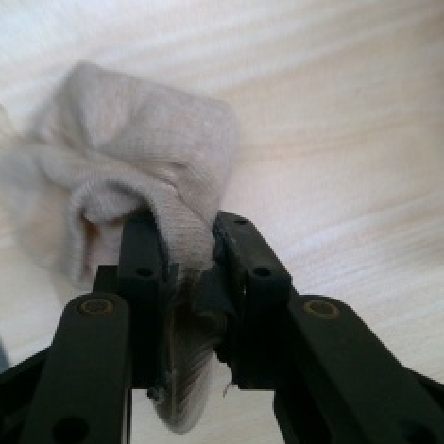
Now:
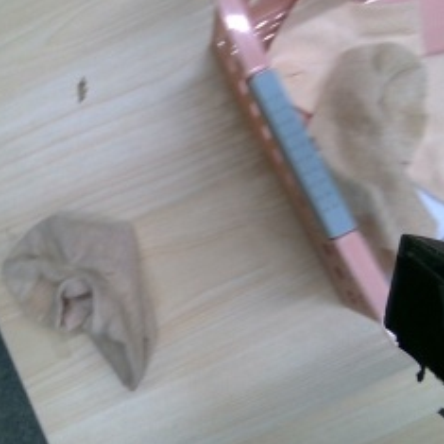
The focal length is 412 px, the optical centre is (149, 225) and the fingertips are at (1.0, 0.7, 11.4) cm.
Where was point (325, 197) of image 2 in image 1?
out of view
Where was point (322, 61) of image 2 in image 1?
out of view
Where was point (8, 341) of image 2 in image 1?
out of view
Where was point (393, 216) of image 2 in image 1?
out of view
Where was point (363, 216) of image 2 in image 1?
out of view
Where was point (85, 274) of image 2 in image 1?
[126, 169]
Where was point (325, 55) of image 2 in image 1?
out of view
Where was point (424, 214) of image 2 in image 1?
out of view
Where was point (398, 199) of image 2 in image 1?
out of view
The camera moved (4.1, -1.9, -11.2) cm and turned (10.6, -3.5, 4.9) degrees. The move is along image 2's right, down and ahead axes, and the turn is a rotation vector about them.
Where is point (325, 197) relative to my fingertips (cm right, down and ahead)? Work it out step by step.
Same point in image 1: out of view, so can't triangulate
Depth ≈ 17.5 cm
Right of the camera = (x - centre x) · depth / focal length = (325 - 149) · 17.5 / 412 = 7.5 cm
Down from the camera = (y - centre y) · depth / focal length = (197 - 225) · 17.5 / 412 = -1.2 cm
Offset = (right, down, depth) - fingertips = (7.5, -1.2, 17.5) - (1.0, 0.7, 11.4) = (6.5, -1.9, 6.1) cm
Is that point where the fingertips would close? no
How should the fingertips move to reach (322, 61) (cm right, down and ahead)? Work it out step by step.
Same point in image 1: out of view, so can't triangulate
Depth ≈ 25.4 cm
Right of the camera = (x - centre x) · depth / focal length = (322 - 149) · 25.4 / 412 = 10.7 cm
Down from the camera = (y - centre y) · depth / focal length = (61 - 225) · 25.4 / 412 = -10.1 cm
Offset = (right, down, depth) - fingertips = (10.7, -10.1, 25.4) - (1.0, 0.7, 11.4) = (9.7, -10.8, 14.0) cm
Is that point where the fingertips would close? no
